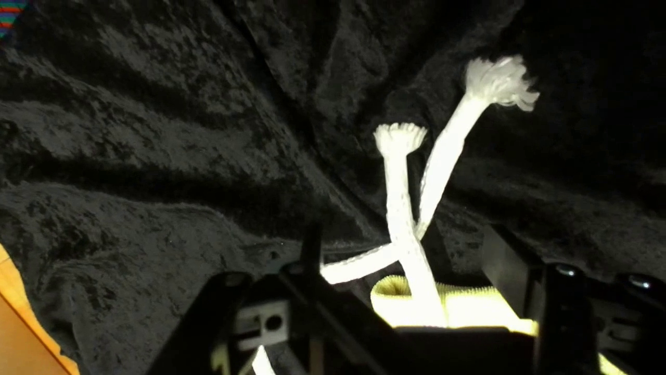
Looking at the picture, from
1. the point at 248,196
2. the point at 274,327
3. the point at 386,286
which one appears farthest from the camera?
the point at 248,196

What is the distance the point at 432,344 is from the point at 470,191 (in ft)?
0.449

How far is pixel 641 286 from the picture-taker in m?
0.110

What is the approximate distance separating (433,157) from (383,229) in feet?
0.162

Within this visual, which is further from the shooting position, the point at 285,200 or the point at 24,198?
the point at 24,198

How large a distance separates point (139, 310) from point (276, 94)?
280 millimetres

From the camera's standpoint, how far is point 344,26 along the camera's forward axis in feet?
0.658

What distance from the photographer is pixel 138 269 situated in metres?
0.351

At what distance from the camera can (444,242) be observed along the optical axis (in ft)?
0.757

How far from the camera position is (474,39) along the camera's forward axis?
181 millimetres

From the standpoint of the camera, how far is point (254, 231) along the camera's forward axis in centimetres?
25.6

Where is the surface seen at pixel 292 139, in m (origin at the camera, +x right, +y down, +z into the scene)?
(-0.025, -0.030, 0.228)

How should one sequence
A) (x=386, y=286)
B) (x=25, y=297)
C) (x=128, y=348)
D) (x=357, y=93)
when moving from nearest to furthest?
(x=357, y=93) → (x=386, y=286) → (x=128, y=348) → (x=25, y=297)

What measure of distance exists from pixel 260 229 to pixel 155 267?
145 mm

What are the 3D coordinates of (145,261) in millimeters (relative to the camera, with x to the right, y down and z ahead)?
(-170, 65, 342)

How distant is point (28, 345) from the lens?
47.4 cm

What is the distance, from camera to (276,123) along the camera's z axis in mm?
232

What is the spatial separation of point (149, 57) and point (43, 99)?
12.2cm

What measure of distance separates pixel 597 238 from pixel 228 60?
0.228 metres

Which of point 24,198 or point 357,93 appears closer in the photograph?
point 357,93

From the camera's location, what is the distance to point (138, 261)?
0.345 meters

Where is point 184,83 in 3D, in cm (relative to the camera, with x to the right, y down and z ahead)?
(-10.0, -7.1, 25.4)

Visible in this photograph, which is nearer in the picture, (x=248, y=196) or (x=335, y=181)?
(x=335, y=181)
